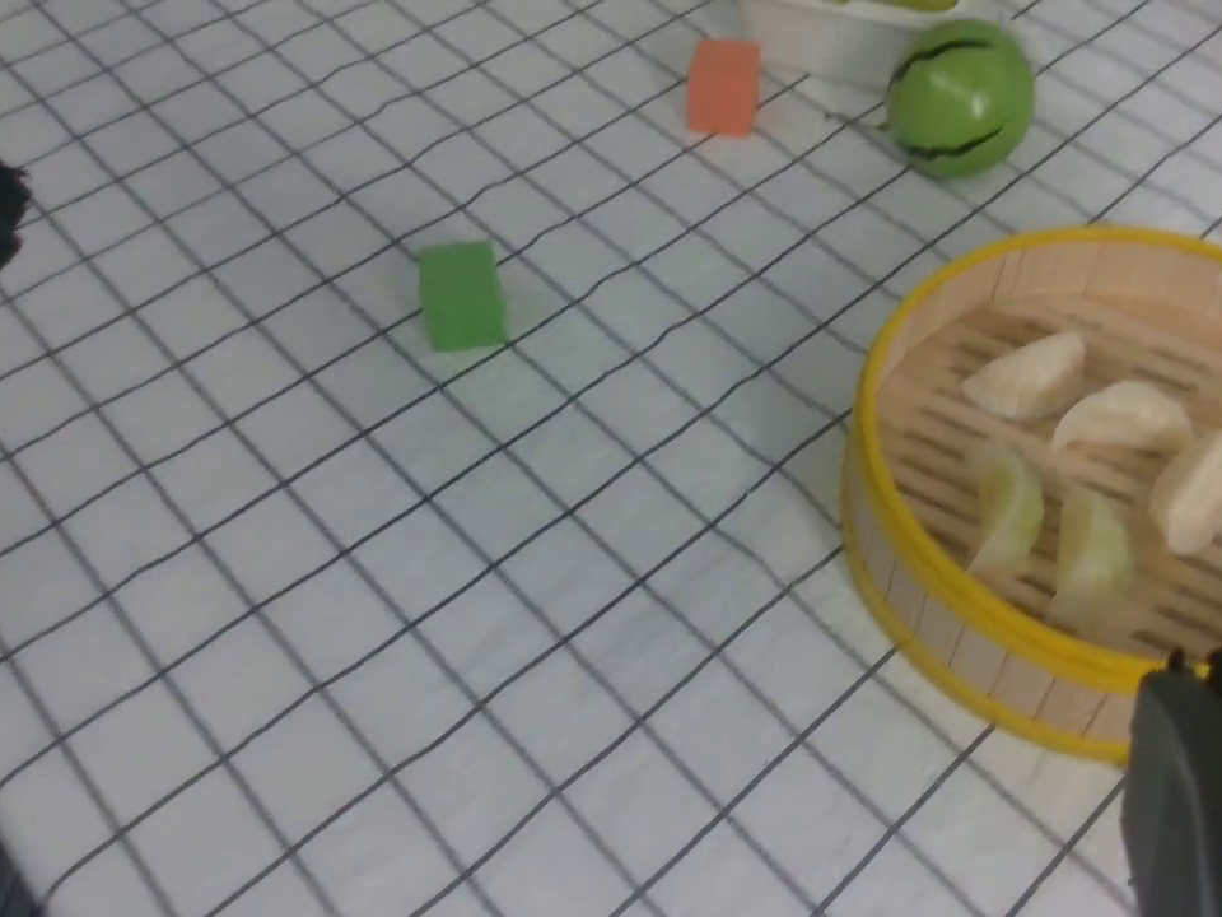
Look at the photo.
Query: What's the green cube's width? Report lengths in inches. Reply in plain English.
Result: My estimate is 1.4 inches.
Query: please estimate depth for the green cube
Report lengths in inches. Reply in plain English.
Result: Approximately 20.9 inches.
